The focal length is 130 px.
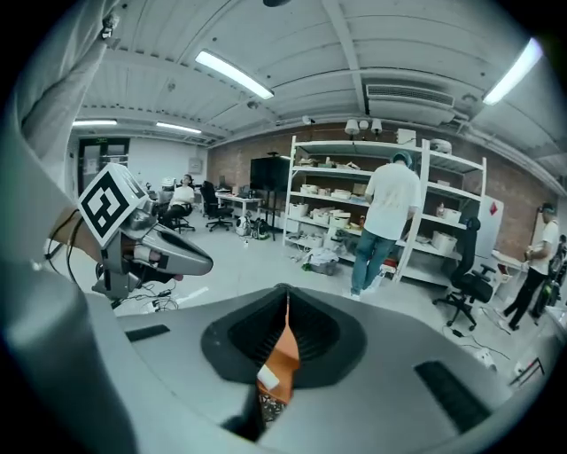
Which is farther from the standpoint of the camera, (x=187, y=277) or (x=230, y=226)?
(x=230, y=226)

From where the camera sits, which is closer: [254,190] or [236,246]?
[236,246]

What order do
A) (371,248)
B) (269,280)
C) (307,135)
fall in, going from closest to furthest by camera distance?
(371,248) < (269,280) < (307,135)

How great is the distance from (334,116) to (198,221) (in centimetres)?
427.1

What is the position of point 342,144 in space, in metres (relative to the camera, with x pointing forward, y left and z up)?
(1.770, -0.845, 1.173)

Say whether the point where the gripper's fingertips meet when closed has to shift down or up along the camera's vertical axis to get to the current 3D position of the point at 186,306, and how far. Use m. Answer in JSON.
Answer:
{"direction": "down", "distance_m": 0.768}

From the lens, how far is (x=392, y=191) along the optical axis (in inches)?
38.92

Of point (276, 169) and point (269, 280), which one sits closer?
point (269, 280)

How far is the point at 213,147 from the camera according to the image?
4.723m

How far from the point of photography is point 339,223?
6.286 ft

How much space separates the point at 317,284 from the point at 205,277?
4.643 feet

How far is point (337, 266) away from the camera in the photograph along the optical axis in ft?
6.584

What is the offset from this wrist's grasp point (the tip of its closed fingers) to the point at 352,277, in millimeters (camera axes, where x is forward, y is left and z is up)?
(1195, -719, -551)

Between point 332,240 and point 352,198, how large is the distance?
0.705 meters

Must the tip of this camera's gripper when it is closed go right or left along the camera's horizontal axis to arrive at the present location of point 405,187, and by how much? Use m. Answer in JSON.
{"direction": "right", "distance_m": 1.056}

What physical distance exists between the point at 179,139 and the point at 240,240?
15.436ft

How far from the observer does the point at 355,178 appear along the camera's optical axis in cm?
223.9

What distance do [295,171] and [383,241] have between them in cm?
192.1

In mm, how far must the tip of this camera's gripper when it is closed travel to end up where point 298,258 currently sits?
2112

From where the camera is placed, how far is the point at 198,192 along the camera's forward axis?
438.4 centimetres

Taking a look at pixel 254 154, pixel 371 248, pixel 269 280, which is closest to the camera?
pixel 371 248

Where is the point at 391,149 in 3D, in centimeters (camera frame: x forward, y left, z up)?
(149.1, -150.7, 104.0)

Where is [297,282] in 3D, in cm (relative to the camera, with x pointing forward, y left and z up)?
(160.7, -13.6, -77.6)

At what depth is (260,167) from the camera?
2.970 meters

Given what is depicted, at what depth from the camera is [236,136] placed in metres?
3.794

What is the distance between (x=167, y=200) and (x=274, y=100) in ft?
11.602

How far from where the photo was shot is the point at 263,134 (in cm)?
333.3
